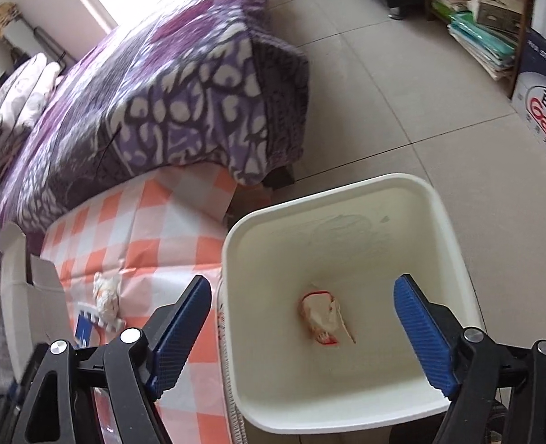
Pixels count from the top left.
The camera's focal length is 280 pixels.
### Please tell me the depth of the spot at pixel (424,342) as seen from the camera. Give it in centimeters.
7.7 centimeters

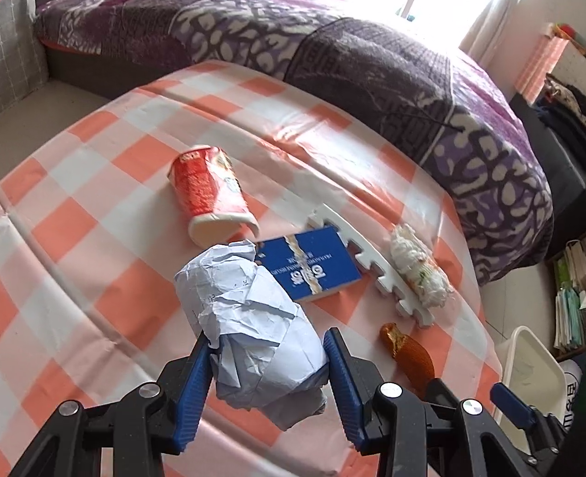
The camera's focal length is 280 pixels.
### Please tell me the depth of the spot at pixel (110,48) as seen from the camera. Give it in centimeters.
50.1 centimeters

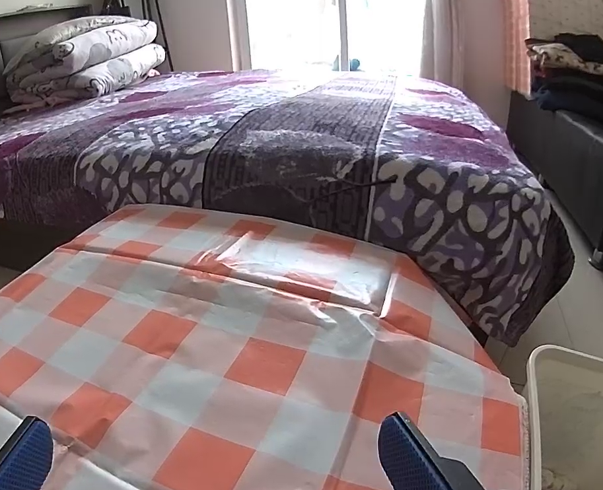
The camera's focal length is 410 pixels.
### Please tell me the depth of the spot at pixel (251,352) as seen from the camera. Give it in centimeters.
35.6 centimeters

